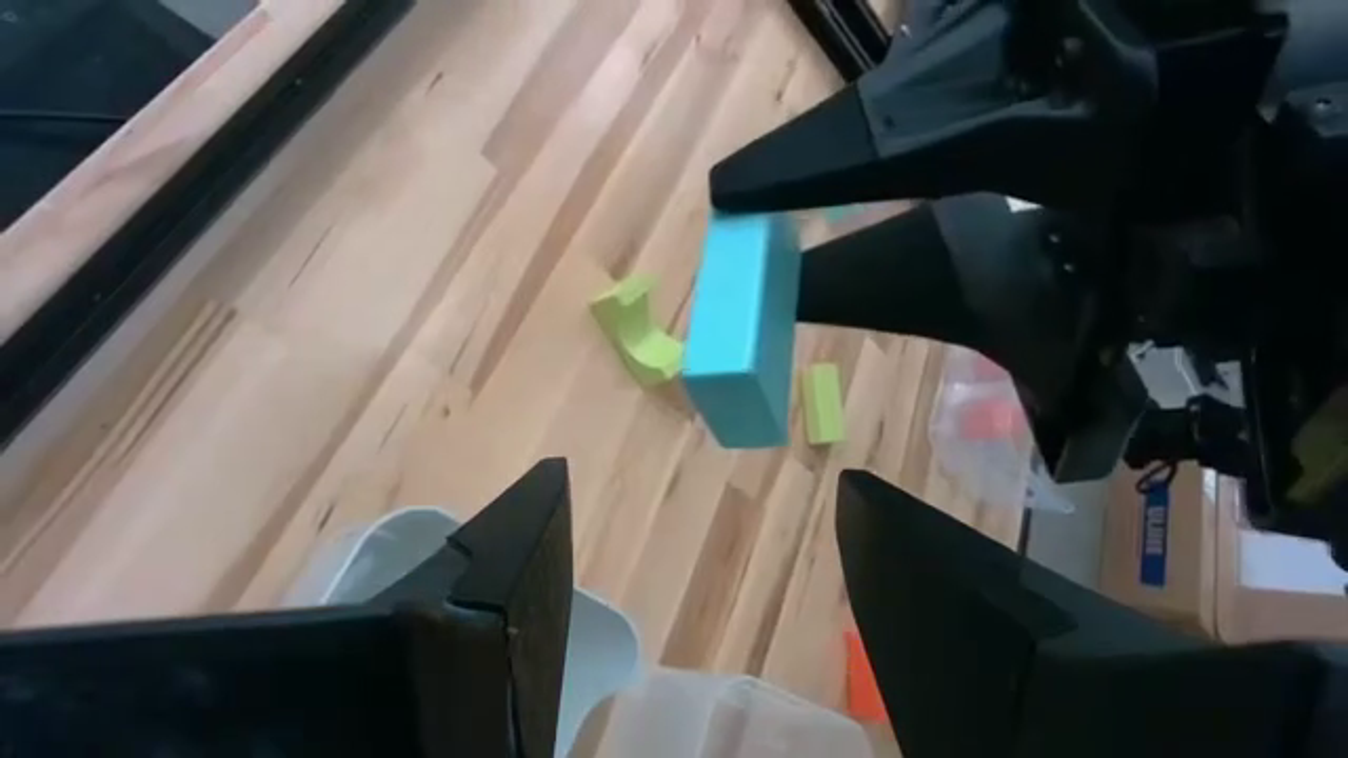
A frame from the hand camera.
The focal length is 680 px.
Question: The cyan block at (746,287), length end to end?
A) 23 mm
B) 11 mm
C) 49 mm
D) 104 mm
Answer: C)

Question: Estimate the real-world distance between the cyan block at (746,287) and the lime green block at (822,386).
A) 404 mm
B) 597 mm
C) 273 mm
Answer: A)

Question: Estimate the distance between the camera and the cyan block at (746,287).
A) 135 mm
B) 85 mm
Answer: A)

